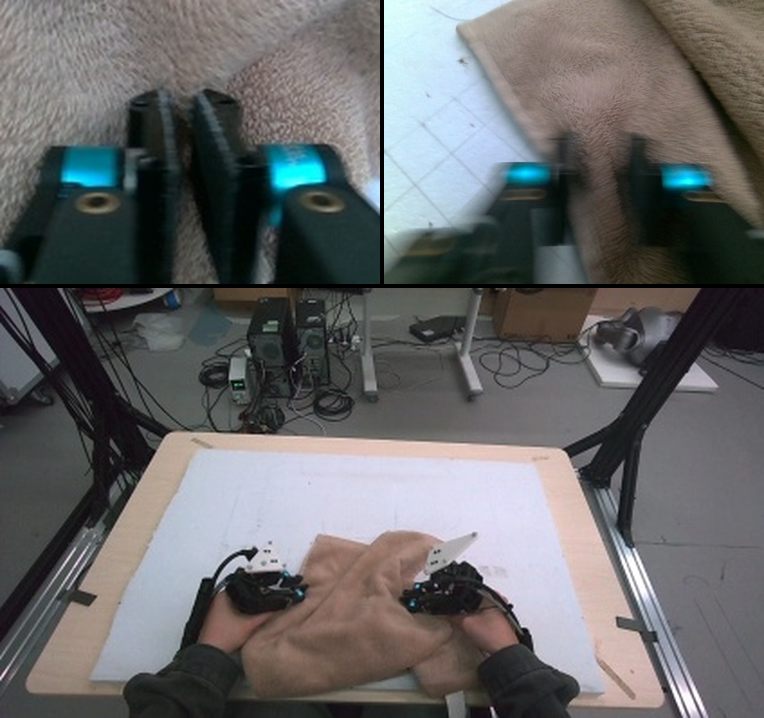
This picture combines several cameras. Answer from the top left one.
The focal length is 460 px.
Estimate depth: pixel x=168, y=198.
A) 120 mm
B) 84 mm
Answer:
B
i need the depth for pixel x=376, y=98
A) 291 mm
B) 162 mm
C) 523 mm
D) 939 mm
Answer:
B
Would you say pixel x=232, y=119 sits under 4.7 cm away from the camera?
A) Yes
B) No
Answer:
B
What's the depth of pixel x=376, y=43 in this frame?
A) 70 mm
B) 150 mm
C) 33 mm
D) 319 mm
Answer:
B
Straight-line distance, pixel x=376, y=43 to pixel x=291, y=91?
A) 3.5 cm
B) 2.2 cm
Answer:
A
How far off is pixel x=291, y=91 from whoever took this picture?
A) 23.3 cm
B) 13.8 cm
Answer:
B
